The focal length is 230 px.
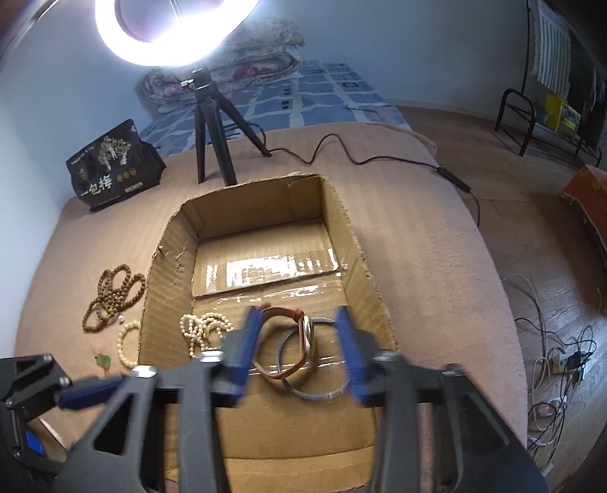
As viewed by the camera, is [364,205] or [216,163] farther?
[216,163]

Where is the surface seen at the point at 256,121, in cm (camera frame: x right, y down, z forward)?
(-10.8, -33.6, 52.6)

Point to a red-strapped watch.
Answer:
(292, 364)

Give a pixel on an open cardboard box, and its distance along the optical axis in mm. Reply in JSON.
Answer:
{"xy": [353, 244], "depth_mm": 176}

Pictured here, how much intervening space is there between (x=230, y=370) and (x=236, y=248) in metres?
0.20

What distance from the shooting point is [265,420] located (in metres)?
0.15

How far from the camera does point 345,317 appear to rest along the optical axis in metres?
0.10

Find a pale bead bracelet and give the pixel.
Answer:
(123, 343)

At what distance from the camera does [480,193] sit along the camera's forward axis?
0.71 meters

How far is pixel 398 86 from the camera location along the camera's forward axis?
3.792 feet

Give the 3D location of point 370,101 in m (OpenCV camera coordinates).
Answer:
(0.207, -0.435, 0.546)

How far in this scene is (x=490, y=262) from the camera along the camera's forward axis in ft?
0.70

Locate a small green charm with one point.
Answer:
[103, 360]

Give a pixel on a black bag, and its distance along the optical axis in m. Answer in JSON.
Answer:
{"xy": [113, 167], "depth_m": 0.344}

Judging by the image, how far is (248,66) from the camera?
74.0cm

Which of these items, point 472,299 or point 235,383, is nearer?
point 235,383

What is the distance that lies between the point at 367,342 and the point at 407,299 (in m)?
0.14

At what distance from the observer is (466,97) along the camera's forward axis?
107.4cm

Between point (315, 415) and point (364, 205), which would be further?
point (364, 205)

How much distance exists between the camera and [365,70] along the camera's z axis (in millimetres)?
1101

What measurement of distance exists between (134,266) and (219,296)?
167mm

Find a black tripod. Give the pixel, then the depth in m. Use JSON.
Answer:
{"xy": [213, 140], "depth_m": 0.270}

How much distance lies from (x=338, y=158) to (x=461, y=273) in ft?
0.82
